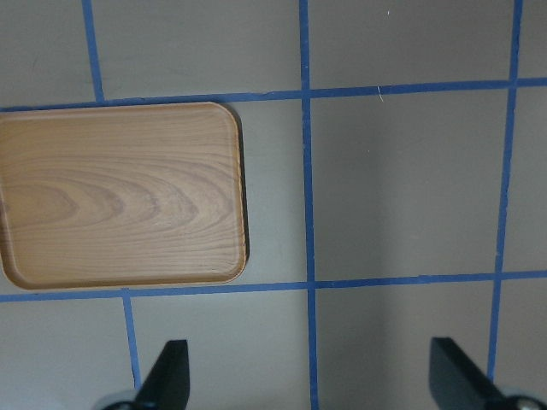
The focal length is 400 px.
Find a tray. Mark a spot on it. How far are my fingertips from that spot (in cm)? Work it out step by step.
Where the fingertips would meet: at (306, 348), depth ≈ 16.0 cm
Tray: at (120, 196), depth ≈ 48.6 cm
Forward = object depth - fingertip depth = 48.6 - 16.0 = 32.6 cm
Right of the fingertips ≈ -20.4 cm
Down from the fingertips ≈ -6.9 cm
Total distance = √(forward² + right² + down²) = √(32.6² + (-20.4)² + (-6.9)²) = 39.1 cm
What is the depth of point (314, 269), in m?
0.507
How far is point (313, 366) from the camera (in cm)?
53.7
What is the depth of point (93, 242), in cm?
49.9
